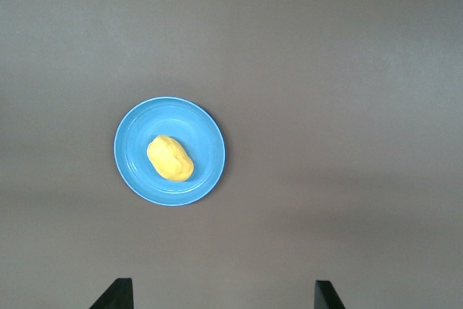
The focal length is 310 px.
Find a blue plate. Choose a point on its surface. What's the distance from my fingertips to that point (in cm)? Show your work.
Where the fingertips would meet: pixel (226, 286), depth ≈ 16.4 cm
Blue plate: pixel (178, 118), depth ≈ 55.2 cm
Ahead = object depth - fingertip depth = 55.2 - 16.4 = 38.8 cm
Right of the fingertips ≈ -11.2 cm
Down from the fingertips ≈ -15.8 cm
Straight-line distance = √(ahead² + right² + down²) = √(38.8² + (-11.2)² + (-15.8)²) = 43.4 cm
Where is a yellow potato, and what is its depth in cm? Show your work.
Pixel: (168, 156)
Edges: (155, 138), (184, 180)
Span in pixels = √((184 - 155)² + (180 - 138)²) = 51 px
Physical span ≈ 8.6 cm
Depth = focal length × physical span / span in pixels = 310 × 8.6 / 51 = 52.3 cm
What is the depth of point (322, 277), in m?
0.627
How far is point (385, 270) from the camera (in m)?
0.622
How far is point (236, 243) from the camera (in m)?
0.613
